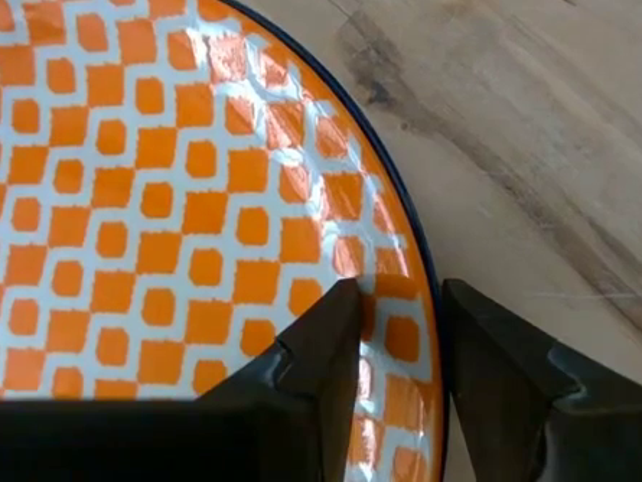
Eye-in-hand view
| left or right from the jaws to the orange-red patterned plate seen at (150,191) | left |
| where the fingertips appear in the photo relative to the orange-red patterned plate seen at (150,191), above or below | below |
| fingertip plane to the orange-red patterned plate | 1.9 cm |
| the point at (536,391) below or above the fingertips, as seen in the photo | below |
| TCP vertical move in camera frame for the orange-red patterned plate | up |
